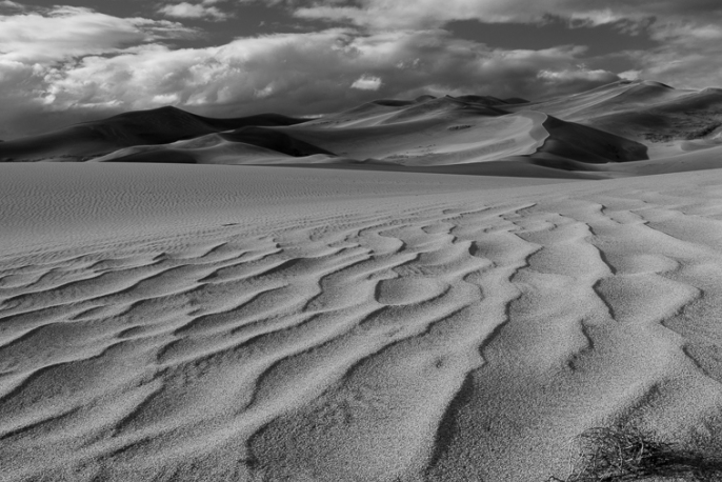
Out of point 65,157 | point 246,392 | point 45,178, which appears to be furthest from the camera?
point 65,157

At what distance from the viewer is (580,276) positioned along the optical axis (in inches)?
105

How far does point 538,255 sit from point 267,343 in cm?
143

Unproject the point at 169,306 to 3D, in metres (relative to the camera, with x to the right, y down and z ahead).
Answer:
(-0.69, 0.24, 2.73)

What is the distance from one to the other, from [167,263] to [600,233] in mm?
2106

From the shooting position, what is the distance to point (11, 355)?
90.2 inches

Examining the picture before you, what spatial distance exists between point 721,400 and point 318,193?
8360 mm

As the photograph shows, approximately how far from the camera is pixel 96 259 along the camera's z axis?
382cm

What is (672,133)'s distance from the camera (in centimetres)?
7207

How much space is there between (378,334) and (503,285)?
0.66 m

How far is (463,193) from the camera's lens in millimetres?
8202

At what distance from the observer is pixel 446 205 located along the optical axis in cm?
573

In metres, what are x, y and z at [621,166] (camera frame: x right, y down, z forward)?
(11.30, -3.22, 31.23)

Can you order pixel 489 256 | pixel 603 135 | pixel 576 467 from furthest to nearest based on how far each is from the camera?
1. pixel 603 135
2. pixel 489 256
3. pixel 576 467

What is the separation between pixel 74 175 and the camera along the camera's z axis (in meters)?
10.4

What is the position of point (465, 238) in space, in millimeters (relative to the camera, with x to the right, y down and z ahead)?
(535, -13, 3712)

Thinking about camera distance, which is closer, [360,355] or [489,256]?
[360,355]

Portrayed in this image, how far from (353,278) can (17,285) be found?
4.86ft

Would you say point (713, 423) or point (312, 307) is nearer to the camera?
point (713, 423)

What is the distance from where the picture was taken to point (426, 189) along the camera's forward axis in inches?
416

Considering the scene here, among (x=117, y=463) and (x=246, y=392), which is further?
(x=246, y=392)

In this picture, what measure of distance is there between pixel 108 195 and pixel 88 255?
481 centimetres

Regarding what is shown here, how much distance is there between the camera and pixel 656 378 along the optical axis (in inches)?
64.5
